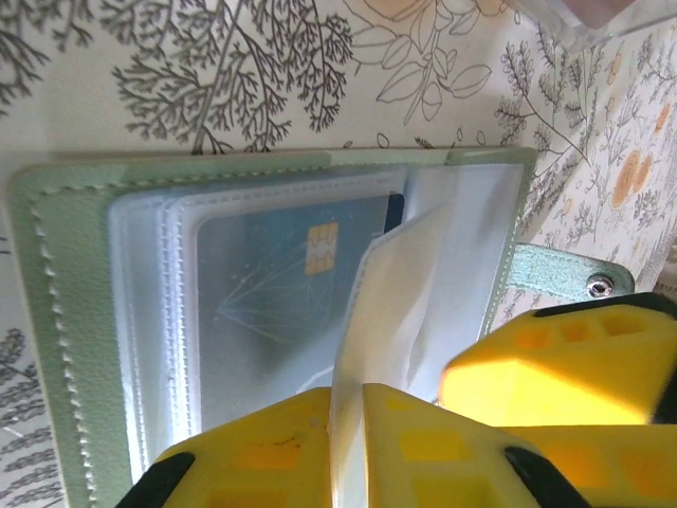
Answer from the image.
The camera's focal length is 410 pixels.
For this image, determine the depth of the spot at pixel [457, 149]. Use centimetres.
12.0
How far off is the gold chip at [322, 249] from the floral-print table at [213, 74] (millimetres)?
39
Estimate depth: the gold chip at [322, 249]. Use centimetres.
8.9
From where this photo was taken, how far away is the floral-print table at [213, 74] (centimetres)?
7.1
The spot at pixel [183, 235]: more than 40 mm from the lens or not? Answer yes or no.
yes
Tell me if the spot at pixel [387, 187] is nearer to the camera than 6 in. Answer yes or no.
yes
